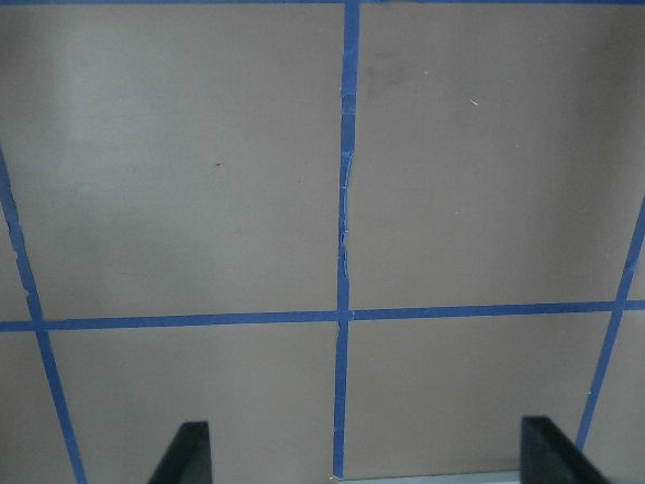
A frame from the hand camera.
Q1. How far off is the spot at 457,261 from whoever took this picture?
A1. ~40.9cm

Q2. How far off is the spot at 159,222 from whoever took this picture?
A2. ~37.9cm

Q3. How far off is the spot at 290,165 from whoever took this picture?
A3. ~36.7cm

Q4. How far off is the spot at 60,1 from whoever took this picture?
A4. ~31.5cm

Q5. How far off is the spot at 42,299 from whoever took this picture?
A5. ~39.8cm

